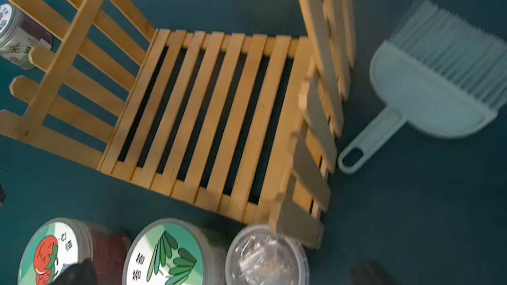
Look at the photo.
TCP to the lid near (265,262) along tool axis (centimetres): 13.0
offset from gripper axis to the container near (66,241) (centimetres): left by 15.5 / down by 18.6
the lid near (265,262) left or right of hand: right
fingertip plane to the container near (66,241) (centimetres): 17.5
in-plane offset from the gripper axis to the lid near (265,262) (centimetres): right by 4.1 / down by 15.5
